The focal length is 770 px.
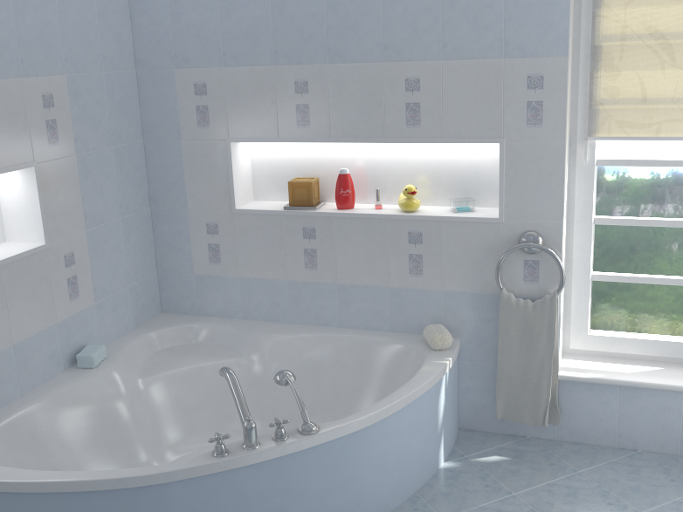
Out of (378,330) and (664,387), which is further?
(378,330)

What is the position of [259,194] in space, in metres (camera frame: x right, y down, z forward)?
(-0.40, -0.30, 3.84)

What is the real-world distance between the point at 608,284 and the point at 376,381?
1.11m

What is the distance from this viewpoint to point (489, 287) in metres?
3.37

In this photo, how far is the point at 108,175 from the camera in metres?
3.52

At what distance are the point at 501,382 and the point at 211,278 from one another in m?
1.48

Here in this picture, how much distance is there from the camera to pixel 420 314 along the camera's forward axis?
11.5 ft

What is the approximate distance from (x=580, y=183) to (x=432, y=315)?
0.86 metres

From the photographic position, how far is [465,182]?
137 inches

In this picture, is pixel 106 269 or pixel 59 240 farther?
pixel 106 269

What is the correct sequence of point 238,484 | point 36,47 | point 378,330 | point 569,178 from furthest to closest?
1. point 378,330
2. point 569,178
3. point 36,47
4. point 238,484

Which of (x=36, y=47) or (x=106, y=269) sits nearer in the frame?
(x=36, y=47)

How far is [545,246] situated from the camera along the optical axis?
3202mm

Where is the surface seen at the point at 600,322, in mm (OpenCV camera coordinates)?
(1158, 297, 3451)

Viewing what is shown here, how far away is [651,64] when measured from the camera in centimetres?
308

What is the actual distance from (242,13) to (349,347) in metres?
1.58

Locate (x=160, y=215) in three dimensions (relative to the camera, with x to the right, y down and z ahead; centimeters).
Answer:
(-90, -20, 384)

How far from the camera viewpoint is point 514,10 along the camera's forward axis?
3.04 metres

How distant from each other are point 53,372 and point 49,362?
6cm

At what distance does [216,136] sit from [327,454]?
64.4 inches

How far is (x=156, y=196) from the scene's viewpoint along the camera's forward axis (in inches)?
150

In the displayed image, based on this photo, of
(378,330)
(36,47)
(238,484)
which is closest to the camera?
(238,484)

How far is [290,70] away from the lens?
3.42 metres
